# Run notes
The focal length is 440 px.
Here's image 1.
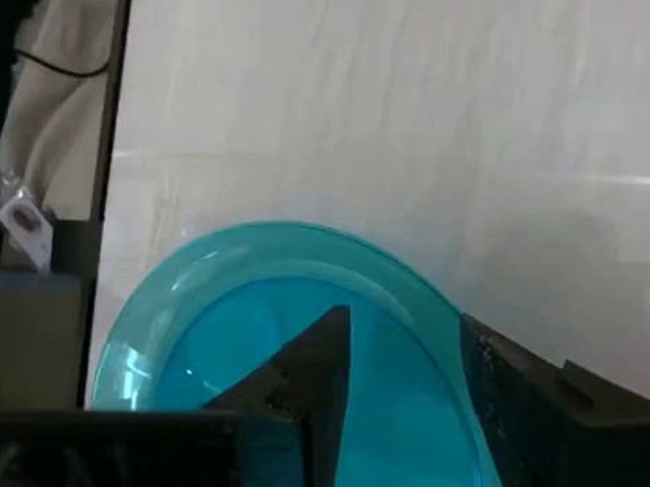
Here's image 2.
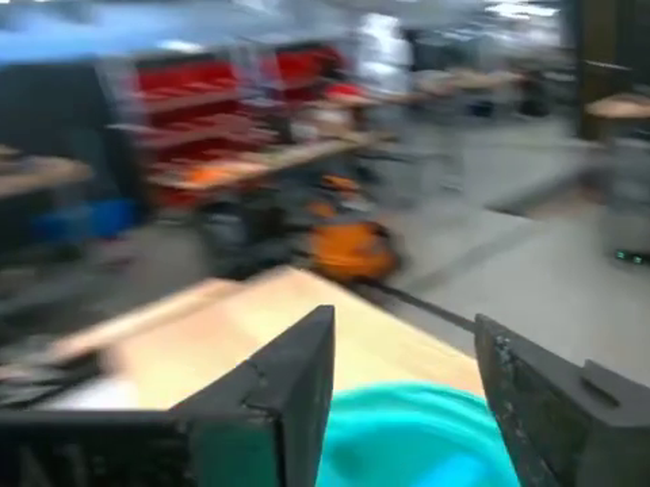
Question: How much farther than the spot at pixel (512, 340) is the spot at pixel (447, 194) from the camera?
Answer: 373.4 cm

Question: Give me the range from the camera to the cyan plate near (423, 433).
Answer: 21.9 cm

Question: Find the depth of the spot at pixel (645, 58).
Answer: 246.8 cm

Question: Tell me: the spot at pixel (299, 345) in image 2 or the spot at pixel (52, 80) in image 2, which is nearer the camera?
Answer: the spot at pixel (299, 345) in image 2

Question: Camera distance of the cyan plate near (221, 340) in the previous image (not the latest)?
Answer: 17.1 cm

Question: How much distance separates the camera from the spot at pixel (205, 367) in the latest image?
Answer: 33.3 cm

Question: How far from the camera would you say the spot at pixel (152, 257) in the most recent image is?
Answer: 361.4 cm

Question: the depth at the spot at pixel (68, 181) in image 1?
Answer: 43.5 cm

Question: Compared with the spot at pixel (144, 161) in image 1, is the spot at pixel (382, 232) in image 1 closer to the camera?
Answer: yes

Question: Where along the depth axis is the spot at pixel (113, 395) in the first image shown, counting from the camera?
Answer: 18.8 cm

